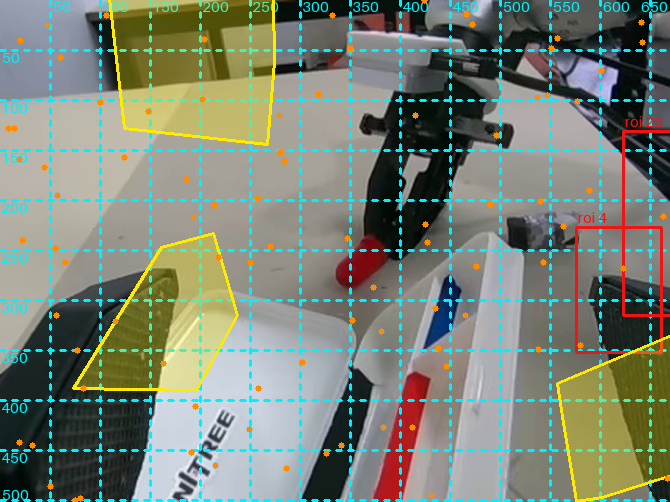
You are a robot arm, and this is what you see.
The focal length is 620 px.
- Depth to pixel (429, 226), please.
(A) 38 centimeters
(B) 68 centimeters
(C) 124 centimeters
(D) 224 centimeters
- A
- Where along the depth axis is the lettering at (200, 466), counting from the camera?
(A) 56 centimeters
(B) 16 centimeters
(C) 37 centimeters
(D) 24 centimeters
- D
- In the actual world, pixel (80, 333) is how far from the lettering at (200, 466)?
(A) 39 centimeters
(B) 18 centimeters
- B
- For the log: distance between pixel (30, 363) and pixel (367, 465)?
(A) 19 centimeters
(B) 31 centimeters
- A
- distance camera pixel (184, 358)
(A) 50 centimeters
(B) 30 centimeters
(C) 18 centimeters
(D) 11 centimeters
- B
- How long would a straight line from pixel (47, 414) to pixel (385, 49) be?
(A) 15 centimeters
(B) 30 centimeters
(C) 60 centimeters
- B
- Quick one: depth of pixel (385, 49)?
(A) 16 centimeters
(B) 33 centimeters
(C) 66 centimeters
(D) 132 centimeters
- B
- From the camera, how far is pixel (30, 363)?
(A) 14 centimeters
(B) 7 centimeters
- B
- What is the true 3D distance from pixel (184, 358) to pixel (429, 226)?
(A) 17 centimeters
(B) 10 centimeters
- A
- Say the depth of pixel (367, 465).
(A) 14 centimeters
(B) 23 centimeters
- B
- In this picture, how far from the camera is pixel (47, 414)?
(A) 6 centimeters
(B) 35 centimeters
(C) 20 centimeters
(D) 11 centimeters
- A
